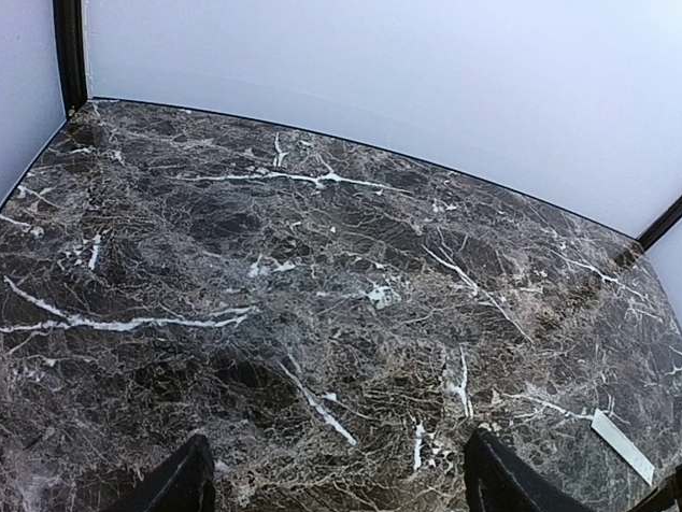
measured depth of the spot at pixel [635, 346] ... 43 centimeters
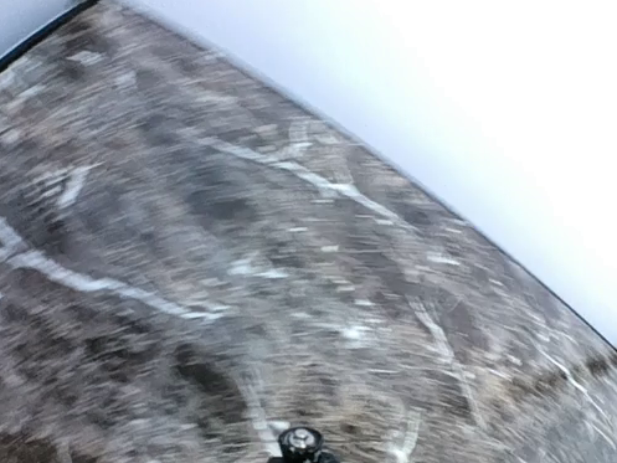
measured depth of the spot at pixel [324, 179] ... 46 centimeters
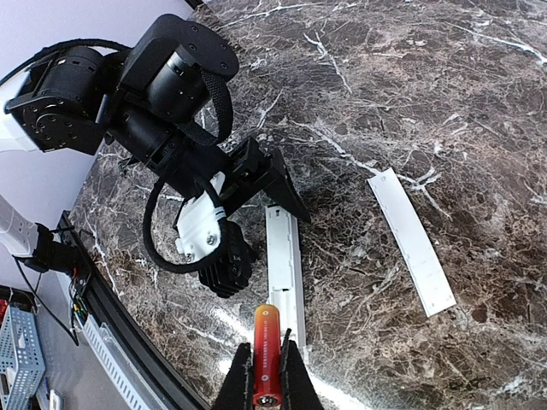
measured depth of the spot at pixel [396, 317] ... 24 centimeters
